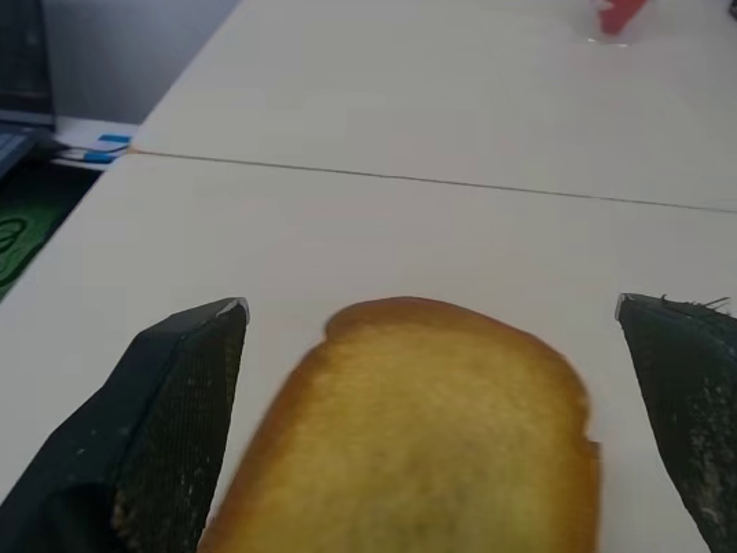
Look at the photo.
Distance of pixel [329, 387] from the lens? 17.9 centimetres.
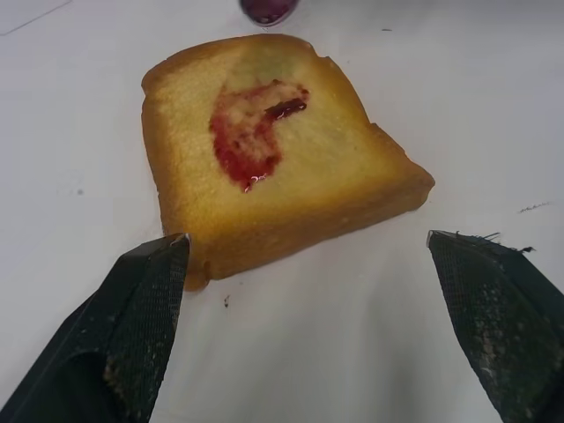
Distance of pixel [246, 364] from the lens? 12.3 centimetres.
